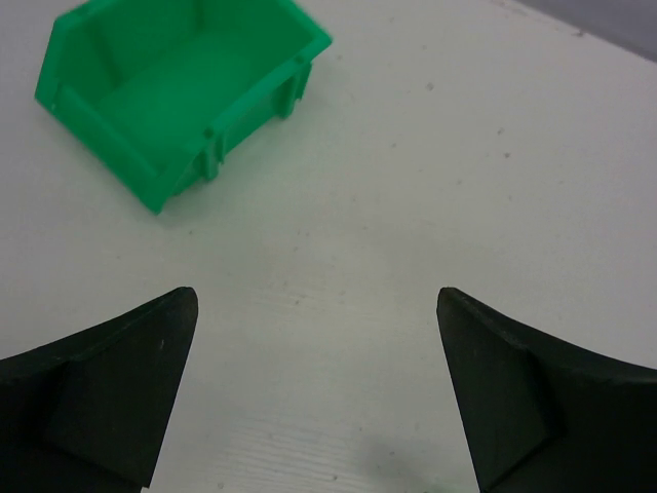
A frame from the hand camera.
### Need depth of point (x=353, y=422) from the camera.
0.319 m

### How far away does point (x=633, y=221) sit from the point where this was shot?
0.448 m

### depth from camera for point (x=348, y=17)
0.401 m

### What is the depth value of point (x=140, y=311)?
0.118 m

